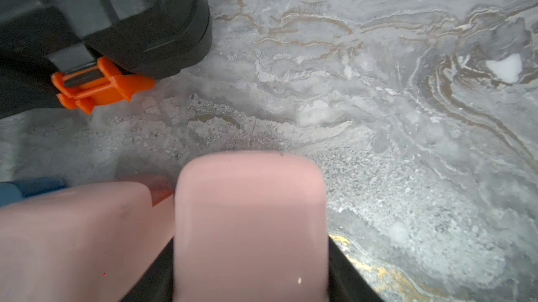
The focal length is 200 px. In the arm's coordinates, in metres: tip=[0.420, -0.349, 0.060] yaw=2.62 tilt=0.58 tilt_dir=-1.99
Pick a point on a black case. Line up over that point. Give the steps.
Black case: at (60, 12)
Where the gripper would land: (256, 209)
Offset right in the picture ≈ -0.078 m
Offset up in the picture ≈ 0.091 m
Picture right, in the arm's axes = (cos(yaw), sin(yaw)) = (cos(2.62), sin(2.62)) = (-0.867, 0.498)
Picture up, in the arm's axes = (-sin(yaw), cos(yaw)) = (-0.498, -0.867)
Move = offset right × picture right + offset up × picture up = -0.078 × (-0.867, 0.498) + 0.091 × (-0.498, -0.867) = (0.022, -0.118) m
New position = tip + move = (0.420, -0.349) + (0.022, -0.118) = (0.442, -0.467) m
Distance to move = √(0.022² + (-0.118)²) = 0.120 m
Lined up already (within 0.02 m)? 0.120 ≥ 0.02, so no
